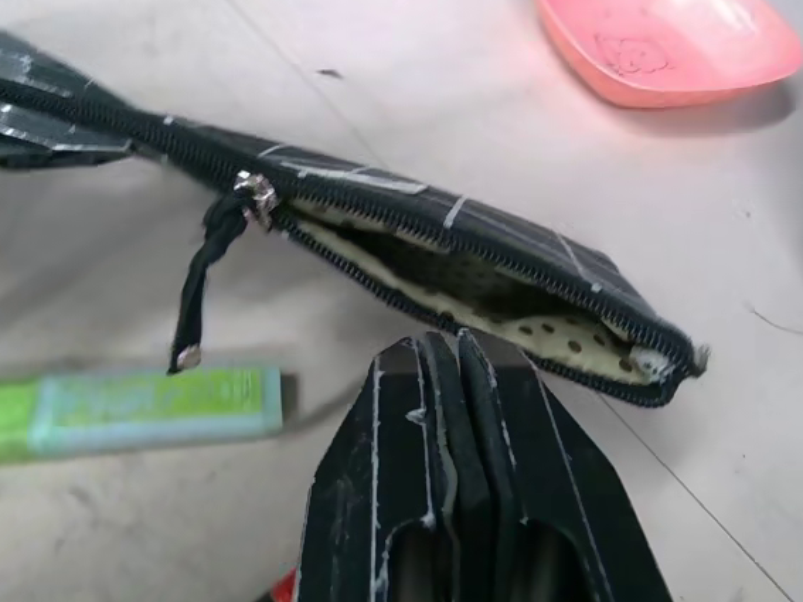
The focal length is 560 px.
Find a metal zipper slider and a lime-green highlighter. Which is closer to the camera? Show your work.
Metal zipper slider: at (252, 183), depth ≈ 13.7 cm
Lime-green highlighter: at (54, 417), depth ≈ 17.9 cm
Compare the depths: 13.7 < 17.9
Closer: metal zipper slider
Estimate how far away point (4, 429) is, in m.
0.17
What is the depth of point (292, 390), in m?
0.21
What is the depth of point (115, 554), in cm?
17.1
